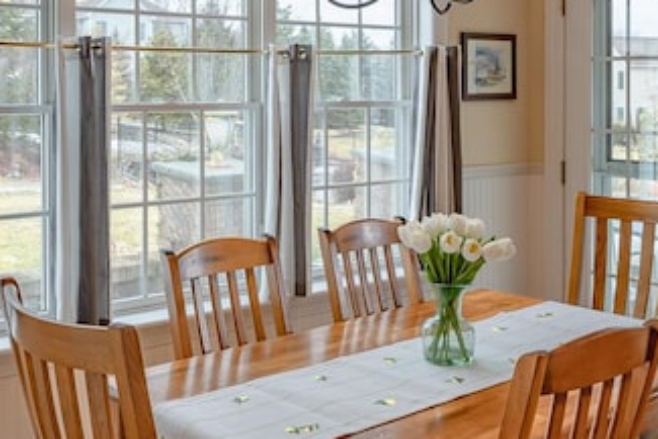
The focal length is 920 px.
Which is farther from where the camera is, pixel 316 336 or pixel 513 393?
pixel 316 336

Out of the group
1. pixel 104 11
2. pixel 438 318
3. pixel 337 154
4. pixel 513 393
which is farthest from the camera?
pixel 337 154

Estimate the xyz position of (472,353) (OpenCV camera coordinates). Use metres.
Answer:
(0.36, 0.33, 2.34)

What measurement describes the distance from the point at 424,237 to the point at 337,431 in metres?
0.56

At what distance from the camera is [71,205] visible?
2.84 meters

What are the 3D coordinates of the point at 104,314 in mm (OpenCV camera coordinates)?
(-703, 297, 2861)

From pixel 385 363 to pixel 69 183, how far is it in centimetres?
118

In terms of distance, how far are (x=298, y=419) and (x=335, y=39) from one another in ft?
6.94

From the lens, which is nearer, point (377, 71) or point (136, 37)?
point (136, 37)

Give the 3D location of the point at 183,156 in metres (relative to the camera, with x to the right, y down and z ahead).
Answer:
(-0.52, -0.22, 3.25)

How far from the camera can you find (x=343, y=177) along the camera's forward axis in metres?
3.78

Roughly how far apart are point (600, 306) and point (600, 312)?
0.12m

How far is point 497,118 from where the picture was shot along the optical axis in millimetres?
4311

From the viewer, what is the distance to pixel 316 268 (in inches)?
147

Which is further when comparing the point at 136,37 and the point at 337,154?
the point at 337,154

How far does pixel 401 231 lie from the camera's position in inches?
89.6

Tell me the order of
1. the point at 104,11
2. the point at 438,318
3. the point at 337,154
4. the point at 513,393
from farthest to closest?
1. the point at 337,154
2. the point at 104,11
3. the point at 438,318
4. the point at 513,393

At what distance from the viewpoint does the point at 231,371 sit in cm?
222

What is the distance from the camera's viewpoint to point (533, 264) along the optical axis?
4.52m

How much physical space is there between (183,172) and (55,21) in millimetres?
704

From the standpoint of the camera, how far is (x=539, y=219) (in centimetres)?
447

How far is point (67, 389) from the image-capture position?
4.94 feet

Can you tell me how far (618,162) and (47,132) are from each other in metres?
2.52
